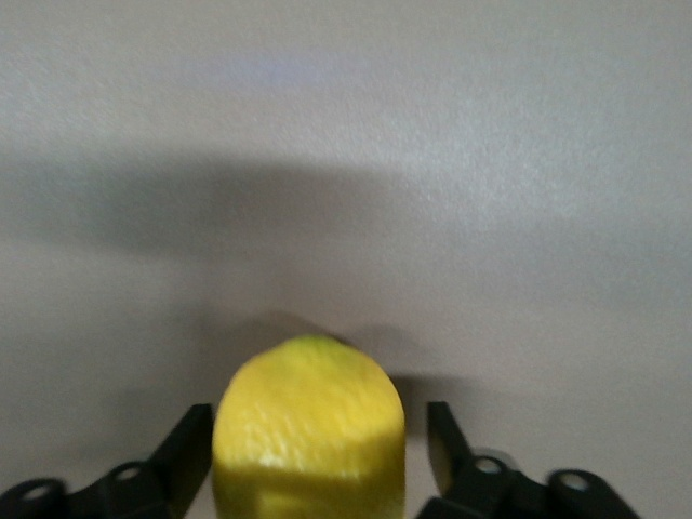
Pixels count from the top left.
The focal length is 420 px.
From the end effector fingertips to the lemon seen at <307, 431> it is 0.055 m.
